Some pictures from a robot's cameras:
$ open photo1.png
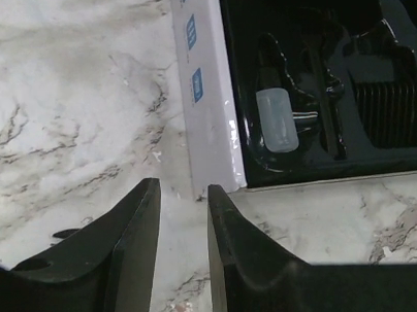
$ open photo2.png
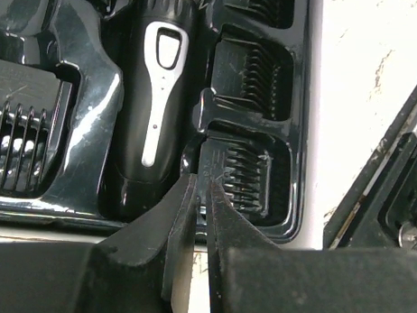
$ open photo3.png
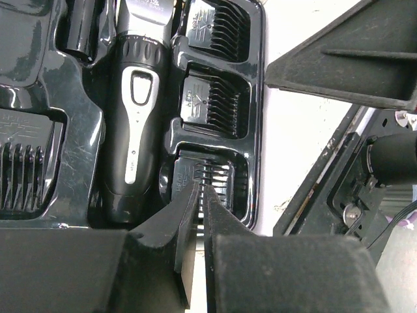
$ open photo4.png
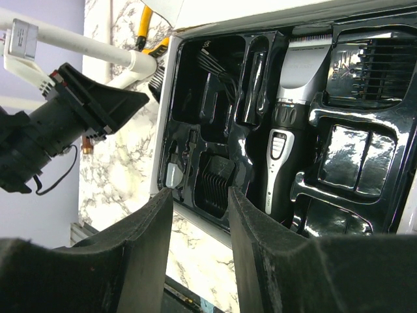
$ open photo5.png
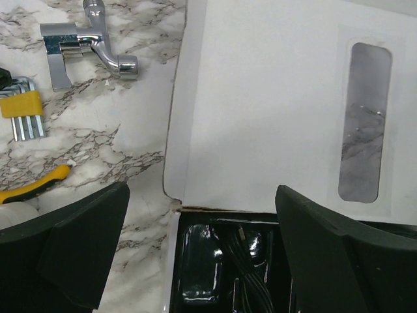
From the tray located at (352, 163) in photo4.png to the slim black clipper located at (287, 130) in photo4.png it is 5.4 cm.
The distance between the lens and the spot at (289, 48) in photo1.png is 21.0 cm.
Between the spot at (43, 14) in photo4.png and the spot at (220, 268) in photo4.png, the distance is 83.1 cm.
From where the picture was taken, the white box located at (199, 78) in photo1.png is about 20.8 cm away.
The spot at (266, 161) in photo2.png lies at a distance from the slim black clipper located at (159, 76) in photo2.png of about 8.0 cm.
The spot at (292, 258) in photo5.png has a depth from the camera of 11.7 cm.
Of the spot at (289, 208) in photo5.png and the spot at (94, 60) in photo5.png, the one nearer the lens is the spot at (289, 208) in photo5.png.
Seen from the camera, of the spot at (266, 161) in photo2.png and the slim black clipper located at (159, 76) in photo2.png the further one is the spot at (266, 161) in photo2.png.
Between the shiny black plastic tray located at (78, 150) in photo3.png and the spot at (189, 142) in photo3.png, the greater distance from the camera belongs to the spot at (189, 142) in photo3.png.
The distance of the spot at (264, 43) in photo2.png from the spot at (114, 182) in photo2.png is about 12.3 cm.
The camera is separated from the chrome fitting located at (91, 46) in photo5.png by 23.9 cm.
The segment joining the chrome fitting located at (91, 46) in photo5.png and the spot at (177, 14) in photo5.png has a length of 10.0 cm.
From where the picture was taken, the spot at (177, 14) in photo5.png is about 27.7 cm away.
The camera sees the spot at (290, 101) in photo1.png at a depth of 20.5 cm.
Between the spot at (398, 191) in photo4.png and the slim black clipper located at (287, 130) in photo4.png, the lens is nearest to the spot at (398, 191) in photo4.png.
